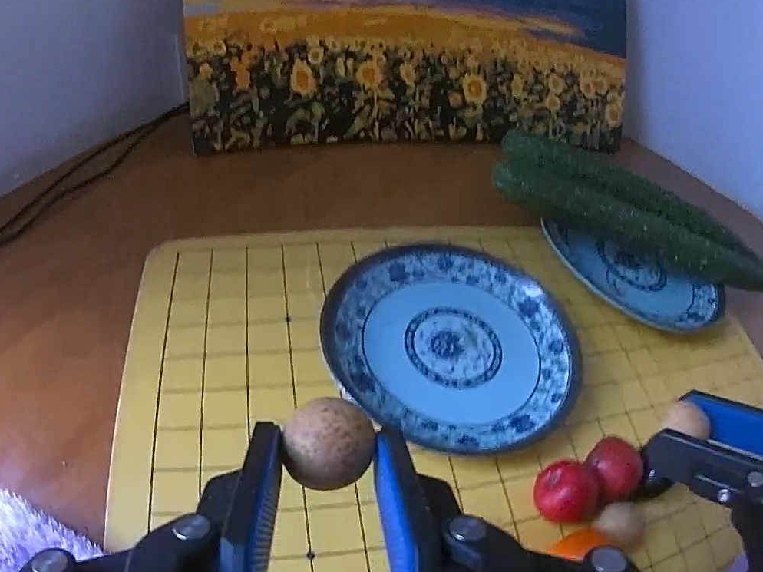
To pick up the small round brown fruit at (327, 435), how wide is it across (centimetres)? approx. 2.2 cm
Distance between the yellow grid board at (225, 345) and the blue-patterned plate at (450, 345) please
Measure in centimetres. approx. 12.5 cm
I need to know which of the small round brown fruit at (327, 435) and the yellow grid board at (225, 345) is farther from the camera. the yellow grid board
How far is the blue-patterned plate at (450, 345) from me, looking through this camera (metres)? approx. 0.255 m
